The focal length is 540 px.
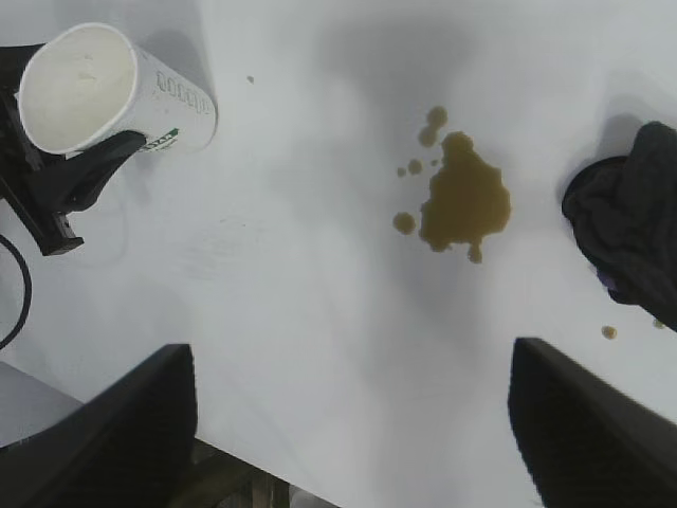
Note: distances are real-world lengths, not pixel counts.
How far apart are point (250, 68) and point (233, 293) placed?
182 millimetres

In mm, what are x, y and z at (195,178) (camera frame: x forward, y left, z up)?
(469, 127, 55)

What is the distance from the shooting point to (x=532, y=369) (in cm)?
10.7

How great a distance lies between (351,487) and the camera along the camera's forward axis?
402 mm

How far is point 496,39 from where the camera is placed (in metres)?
0.312

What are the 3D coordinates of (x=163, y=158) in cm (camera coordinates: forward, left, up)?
(49.0, 16.1, 7.6)

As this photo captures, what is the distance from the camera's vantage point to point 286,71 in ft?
1.316

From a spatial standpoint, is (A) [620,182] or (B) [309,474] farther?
(B) [309,474]

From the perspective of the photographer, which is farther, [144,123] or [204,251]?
[204,251]

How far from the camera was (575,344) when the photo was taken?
306 millimetres

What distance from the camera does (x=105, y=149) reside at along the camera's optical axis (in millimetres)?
341

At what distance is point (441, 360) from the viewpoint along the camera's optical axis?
1.162 ft

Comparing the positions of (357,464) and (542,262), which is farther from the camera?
(357,464)

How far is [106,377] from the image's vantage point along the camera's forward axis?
22.52 inches

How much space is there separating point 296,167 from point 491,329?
0.181m

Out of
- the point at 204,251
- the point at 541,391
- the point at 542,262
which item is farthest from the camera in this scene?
the point at 204,251

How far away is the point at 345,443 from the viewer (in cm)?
40.4

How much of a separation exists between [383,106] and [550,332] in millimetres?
175

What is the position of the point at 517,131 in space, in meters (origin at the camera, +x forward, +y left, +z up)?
(0.309, -0.100, 0.063)

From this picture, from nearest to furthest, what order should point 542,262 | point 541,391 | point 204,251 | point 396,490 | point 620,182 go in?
1. point 541,391
2. point 620,182
3. point 542,262
4. point 396,490
5. point 204,251

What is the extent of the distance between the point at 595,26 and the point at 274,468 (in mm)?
384

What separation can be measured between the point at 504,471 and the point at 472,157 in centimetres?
19.4

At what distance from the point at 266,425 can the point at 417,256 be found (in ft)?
0.660
